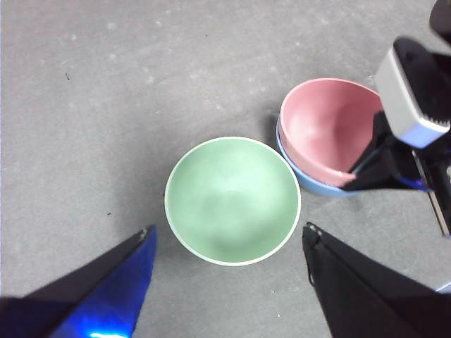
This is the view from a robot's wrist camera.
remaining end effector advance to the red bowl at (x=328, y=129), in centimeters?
32.8 cm

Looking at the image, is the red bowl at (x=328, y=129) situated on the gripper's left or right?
Right

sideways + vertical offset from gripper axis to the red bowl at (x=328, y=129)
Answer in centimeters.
Right: 13.3 cm, then down: 3.2 cm

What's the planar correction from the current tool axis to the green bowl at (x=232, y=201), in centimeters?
Right: 0.2 cm, then down: 11.7 cm

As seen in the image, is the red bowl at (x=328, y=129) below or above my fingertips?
Above

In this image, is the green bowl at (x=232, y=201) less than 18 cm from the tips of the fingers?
Nope

